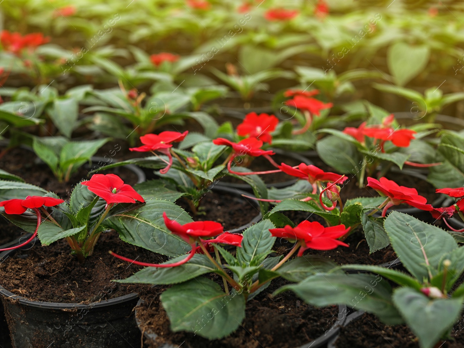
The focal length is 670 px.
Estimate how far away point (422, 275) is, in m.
0.450
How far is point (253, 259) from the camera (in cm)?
48.3
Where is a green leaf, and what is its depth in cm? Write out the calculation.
Pixel: (349, 293)
Opposite edges: (280, 288), (392, 302)
Size in pixels = √((392 - 280)² + (302 - 288)²) = 113 px
Actual size ≈ 7.2 cm
Depth = focal length × actual size / size in pixels = 670 × 7.2 / 113 = 42.7 cm
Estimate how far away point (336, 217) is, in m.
0.544
